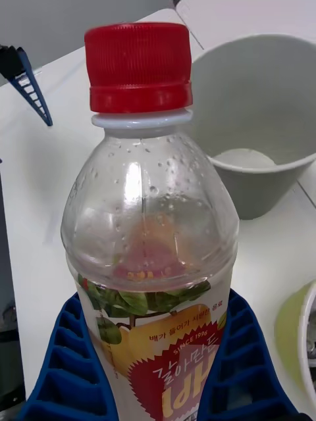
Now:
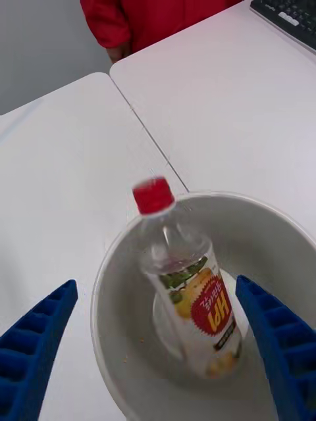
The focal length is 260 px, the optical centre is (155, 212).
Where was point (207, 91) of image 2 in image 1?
[264, 17]
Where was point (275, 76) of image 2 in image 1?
out of view
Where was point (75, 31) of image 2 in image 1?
out of view
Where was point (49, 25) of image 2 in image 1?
out of view
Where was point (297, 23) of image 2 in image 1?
out of view
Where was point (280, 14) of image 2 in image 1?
out of view
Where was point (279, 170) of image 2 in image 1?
out of view
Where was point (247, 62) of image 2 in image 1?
out of view
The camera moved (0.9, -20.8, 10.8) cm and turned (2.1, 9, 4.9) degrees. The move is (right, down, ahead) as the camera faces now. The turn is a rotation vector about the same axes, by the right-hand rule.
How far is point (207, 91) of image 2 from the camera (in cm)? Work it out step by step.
Match in image 1: (264, 17)
Lens distortion: too large to triangulate
Depth ≈ 58.6 cm
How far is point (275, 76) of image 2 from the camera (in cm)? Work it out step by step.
Match in image 1: out of view, so can't triangulate
Depth ≈ 58.0 cm
